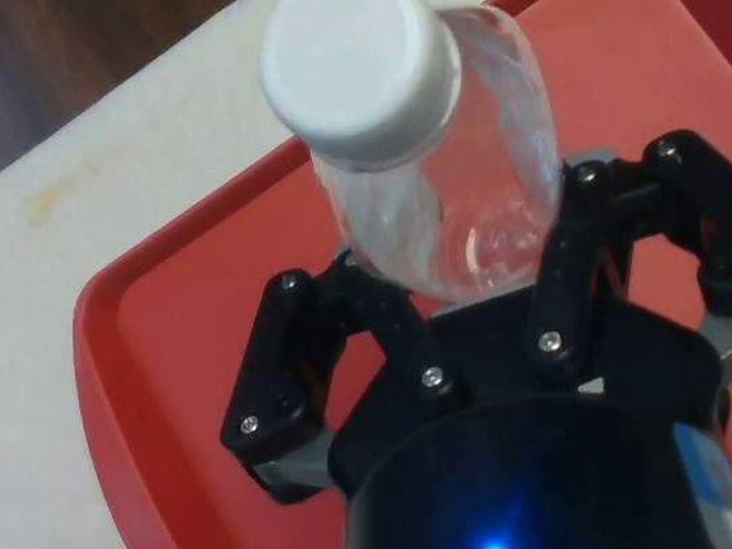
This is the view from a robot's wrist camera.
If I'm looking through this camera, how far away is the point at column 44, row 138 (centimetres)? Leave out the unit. 49.1
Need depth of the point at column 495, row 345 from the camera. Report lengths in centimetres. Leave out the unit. 15.3
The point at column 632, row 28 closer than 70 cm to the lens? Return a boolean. True
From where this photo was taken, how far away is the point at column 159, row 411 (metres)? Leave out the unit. 0.422
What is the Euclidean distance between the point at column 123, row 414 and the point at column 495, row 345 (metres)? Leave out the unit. 0.297
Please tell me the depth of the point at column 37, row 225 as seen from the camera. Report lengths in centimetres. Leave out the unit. 45.6
